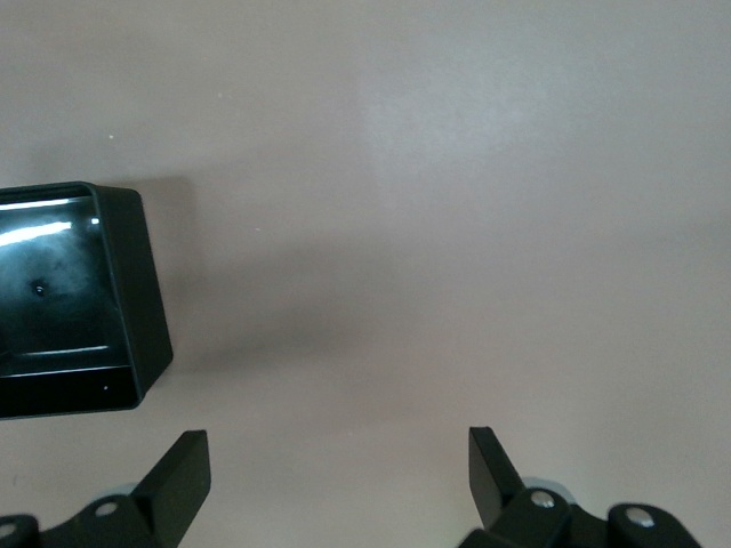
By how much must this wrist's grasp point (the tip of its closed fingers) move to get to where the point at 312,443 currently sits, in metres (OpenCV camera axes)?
(-0.063, 0.162, 0.419)

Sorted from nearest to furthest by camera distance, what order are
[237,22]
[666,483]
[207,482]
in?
[207,482] < [237,22] < [666,483]

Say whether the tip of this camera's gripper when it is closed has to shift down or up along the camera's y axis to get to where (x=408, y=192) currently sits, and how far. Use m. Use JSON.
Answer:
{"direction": "up", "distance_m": 0.156}

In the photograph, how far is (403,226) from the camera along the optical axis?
51.9cm

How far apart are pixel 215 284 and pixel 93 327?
0.514 feet

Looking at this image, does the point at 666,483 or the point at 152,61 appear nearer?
the point at 152,61

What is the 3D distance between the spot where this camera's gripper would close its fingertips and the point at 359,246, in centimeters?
37.4

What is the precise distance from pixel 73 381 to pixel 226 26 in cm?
44.9

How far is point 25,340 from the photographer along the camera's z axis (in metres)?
0.540

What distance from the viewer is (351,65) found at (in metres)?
0.483

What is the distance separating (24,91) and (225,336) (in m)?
0.358

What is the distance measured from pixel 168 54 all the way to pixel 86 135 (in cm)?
13.5

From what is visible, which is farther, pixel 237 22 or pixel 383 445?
pixel 383 445

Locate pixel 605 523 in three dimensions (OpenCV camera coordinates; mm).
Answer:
(55, 58, 102)

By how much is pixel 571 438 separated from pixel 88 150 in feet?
2.275

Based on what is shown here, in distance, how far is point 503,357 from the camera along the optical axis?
1.808ft

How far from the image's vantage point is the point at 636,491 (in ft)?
1.924

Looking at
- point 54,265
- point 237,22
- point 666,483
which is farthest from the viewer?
point 666,483

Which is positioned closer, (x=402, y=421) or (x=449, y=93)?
(x=449, y=93)

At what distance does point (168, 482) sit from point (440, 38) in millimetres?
492

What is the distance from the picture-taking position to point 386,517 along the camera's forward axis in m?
0.605

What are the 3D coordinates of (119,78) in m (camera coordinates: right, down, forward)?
(-0.279, -0.222, 0.490)

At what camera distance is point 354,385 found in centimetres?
56.4

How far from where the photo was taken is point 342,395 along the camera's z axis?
1.861 feet

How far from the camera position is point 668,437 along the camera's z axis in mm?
568

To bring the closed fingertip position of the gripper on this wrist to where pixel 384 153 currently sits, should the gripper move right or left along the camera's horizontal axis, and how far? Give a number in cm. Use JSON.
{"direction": "right", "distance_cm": 2.9}

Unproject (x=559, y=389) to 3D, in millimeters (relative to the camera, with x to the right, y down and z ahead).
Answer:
(242, 145, 558)
